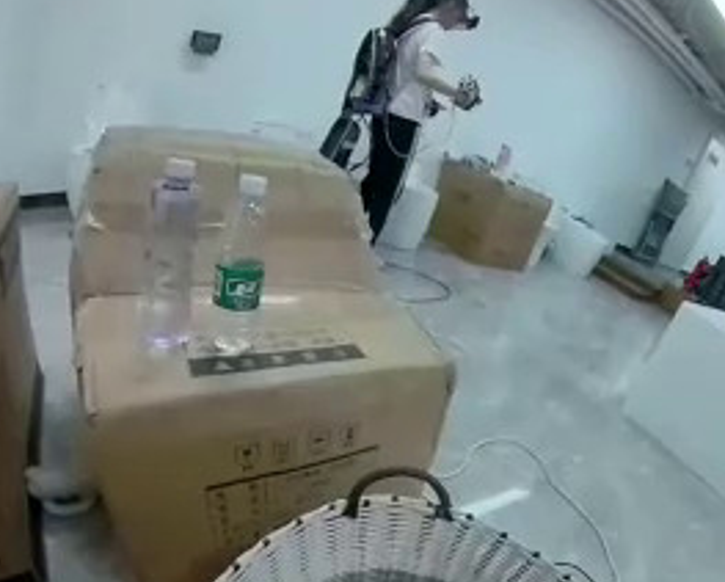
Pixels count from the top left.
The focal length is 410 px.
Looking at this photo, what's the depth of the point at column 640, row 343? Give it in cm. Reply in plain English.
The image puts the point at column 640, row 343 at a depth of 254 cm.
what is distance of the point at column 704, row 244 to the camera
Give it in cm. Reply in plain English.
The point at column 704, row 244 has a depth from the camera of 462 cm.
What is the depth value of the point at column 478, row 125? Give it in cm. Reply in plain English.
The distance between the lens and the point at column 478, row 125 is 360 cm.
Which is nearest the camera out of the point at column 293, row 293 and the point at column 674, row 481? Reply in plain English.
Comparing how far the point at column 293, row 293 and the point at column 674, row 481 are from the camera, the nearer is the point at column 293, row 293.
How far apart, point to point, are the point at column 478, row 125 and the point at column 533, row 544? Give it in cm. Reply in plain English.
The distance from the point at column 478, row 125 to the point at column 533, row 544 is 350 cm.
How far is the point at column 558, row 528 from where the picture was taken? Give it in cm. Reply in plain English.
The image puts the point at column 558, row 528 at a depth of 87 cm.
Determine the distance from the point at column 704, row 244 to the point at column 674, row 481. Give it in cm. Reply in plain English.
A straight line from the point at column 704, row 244 to the point at column 674, row 481 would be 512 cm long.
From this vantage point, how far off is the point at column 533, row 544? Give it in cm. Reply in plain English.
As far as I can tell, the point at column 533, row 544 is 81 cm from the camera.
